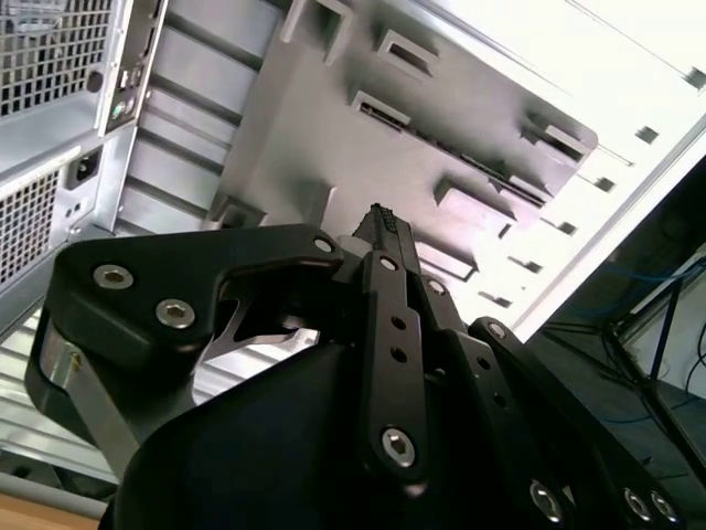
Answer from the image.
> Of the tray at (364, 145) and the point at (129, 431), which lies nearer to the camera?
The point at (129, 431)
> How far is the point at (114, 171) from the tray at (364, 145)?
179 mm
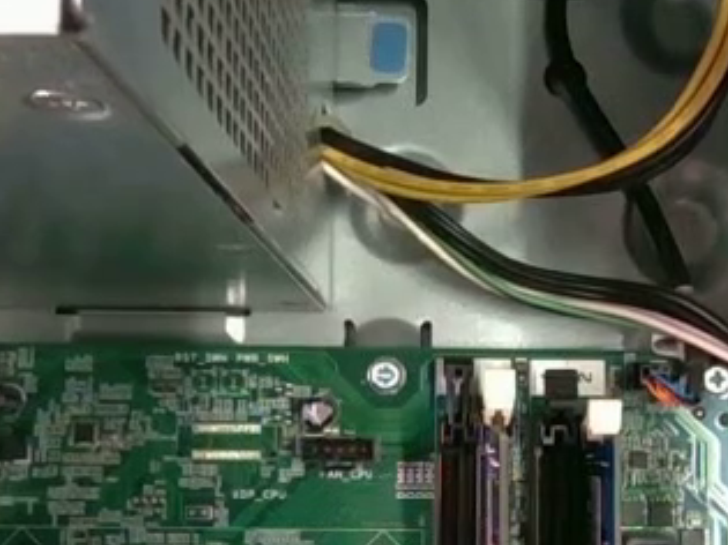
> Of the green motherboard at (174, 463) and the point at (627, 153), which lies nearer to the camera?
The point at (627, 153)
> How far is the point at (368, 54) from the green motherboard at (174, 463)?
104 mm
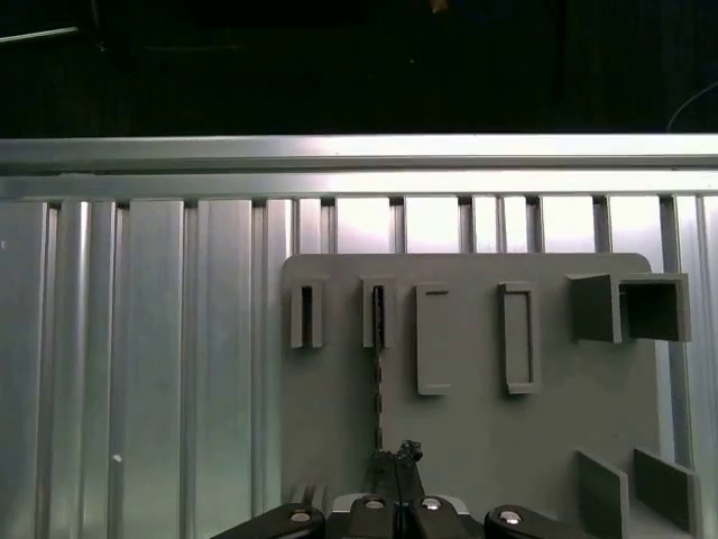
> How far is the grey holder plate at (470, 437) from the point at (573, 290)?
99 mm
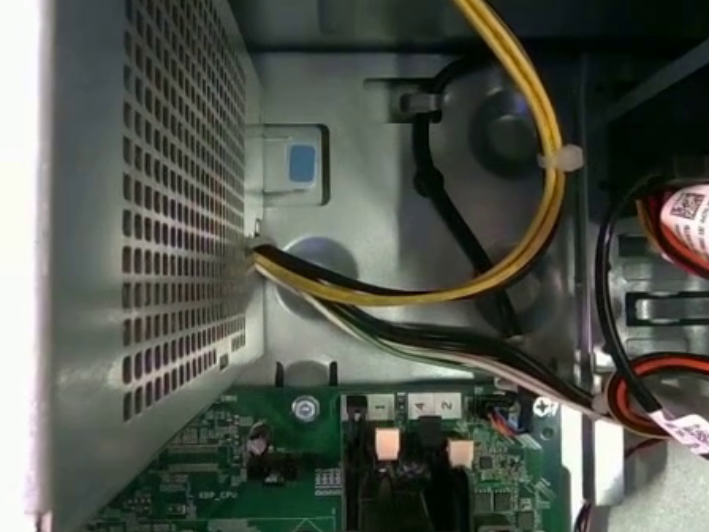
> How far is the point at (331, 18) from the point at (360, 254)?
72 mm
